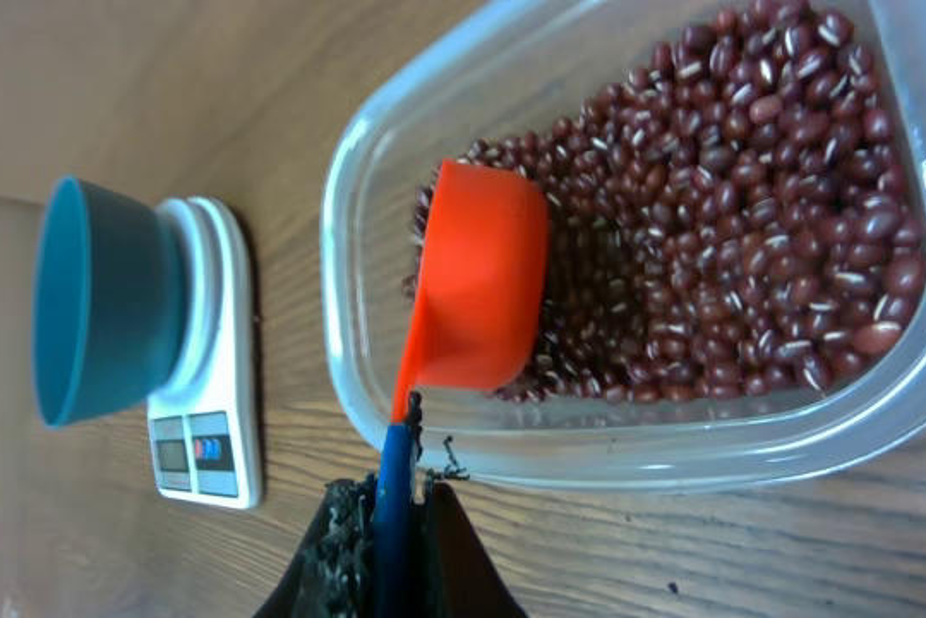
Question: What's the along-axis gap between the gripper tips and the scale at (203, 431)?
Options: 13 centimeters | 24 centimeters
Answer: 24 centimeters

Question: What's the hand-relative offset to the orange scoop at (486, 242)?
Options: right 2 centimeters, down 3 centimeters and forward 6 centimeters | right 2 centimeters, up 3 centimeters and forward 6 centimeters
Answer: right 2 centimeters, up 3 centimeters and forward 6 centimeters

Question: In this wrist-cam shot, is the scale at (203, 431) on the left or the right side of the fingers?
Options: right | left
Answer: left

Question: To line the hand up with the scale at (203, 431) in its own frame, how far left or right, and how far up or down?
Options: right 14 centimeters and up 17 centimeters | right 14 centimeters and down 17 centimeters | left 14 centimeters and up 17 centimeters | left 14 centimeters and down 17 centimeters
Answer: left 14 centimeters and down 17 centimeters

